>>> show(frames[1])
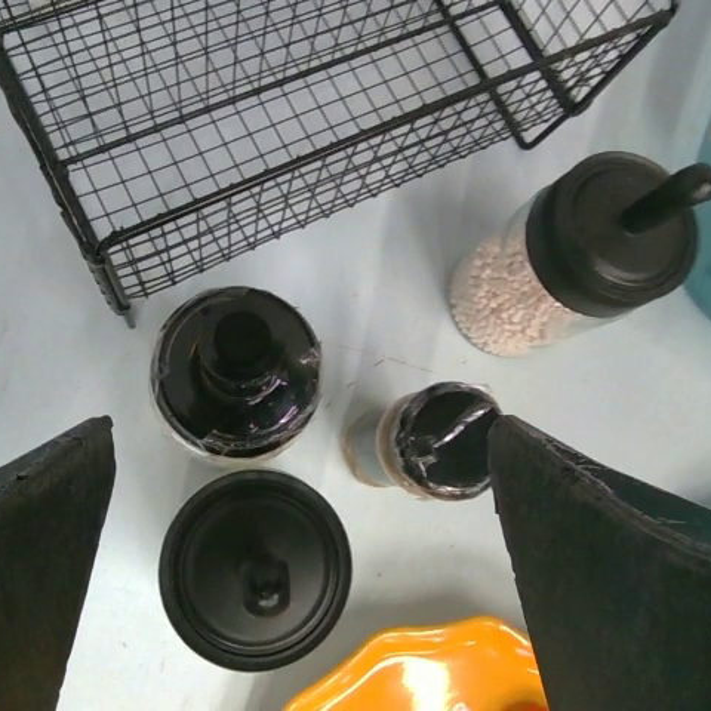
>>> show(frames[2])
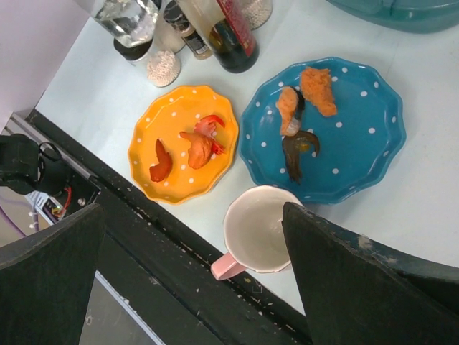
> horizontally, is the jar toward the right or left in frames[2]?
left
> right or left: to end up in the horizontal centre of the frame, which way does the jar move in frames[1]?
left
